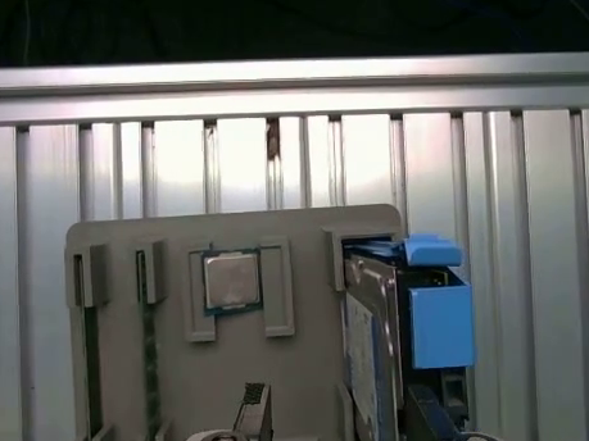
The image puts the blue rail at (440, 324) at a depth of 164 mm.
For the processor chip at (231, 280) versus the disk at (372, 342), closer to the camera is the disk.
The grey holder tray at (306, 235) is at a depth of 316 mm.
